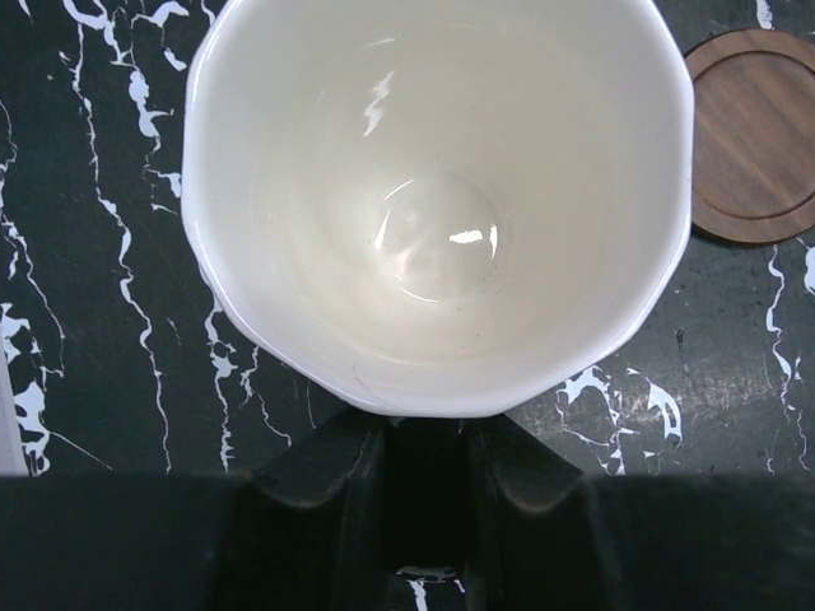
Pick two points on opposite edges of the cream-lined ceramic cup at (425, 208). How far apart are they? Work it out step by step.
Physical size ≈ 8.0 cm
Endpoints: (182, 208), (689, 208)
Size in pixels = 689 − 182 = 507 px
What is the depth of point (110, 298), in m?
0.236
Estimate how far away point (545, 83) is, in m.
0.103
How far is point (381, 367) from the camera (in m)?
0.102
